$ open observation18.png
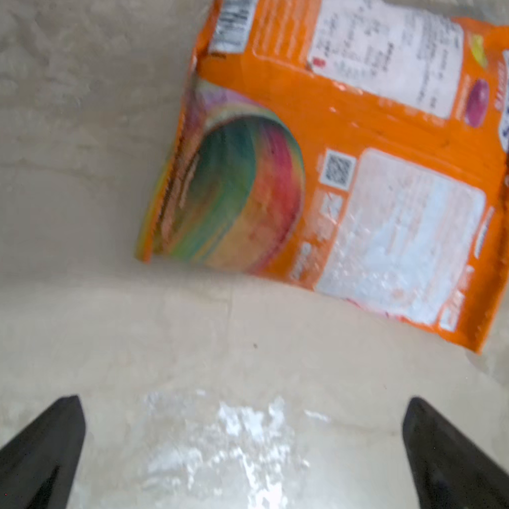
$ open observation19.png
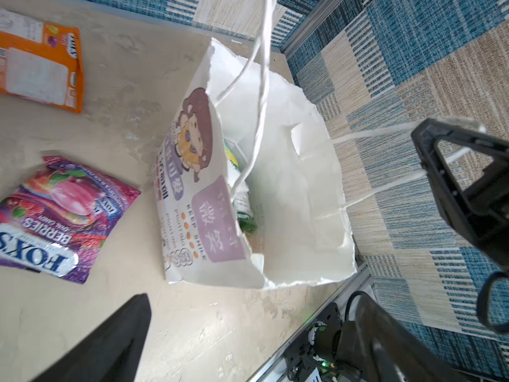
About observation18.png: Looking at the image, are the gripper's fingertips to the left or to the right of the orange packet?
Left
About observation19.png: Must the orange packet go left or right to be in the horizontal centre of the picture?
Right
